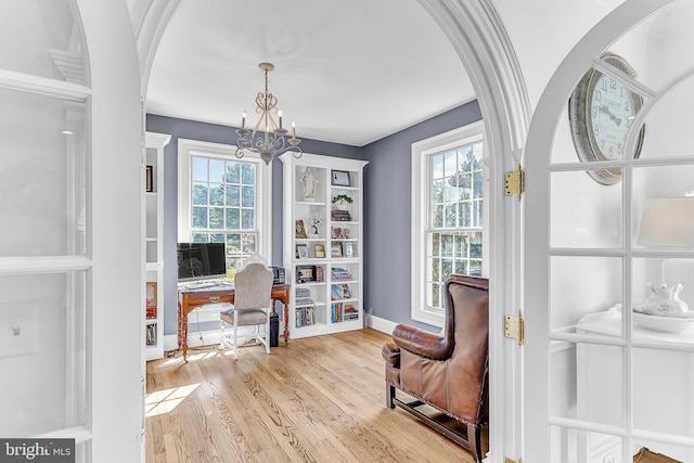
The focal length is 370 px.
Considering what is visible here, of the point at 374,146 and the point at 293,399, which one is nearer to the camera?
the point at 293,399

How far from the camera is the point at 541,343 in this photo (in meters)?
1.37

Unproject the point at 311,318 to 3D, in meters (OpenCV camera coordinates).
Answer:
(-0.48, 1.17, 4.96)

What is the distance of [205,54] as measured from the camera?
9.30ft

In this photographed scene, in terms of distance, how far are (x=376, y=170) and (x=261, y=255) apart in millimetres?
2011

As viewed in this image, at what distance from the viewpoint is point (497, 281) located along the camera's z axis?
1604 mm

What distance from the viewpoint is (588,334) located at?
1.37 m

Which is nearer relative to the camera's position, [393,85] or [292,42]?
[292,42]

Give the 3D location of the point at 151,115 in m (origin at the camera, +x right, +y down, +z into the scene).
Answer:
(-2.22, -1.31, 4.16)

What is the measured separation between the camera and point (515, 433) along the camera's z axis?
5.16ft

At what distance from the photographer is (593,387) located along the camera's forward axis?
1369 mm

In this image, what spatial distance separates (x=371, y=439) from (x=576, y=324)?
159cm

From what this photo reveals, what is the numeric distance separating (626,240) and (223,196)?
4247 mm

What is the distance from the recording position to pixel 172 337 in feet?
13.9

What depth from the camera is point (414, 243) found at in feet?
15.0

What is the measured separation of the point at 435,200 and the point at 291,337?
2.53 meters

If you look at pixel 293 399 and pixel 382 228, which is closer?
pixel 293 399

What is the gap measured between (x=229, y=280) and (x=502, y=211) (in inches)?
152

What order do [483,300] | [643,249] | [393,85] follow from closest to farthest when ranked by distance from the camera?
[643,249], [483,300], [393,85]

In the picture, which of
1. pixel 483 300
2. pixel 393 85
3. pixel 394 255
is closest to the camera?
pixel 483 300

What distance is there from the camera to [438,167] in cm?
440

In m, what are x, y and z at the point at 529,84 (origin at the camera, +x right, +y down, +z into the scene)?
(0.78, -0.63, 1.57)

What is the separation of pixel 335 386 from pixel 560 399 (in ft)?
7.18
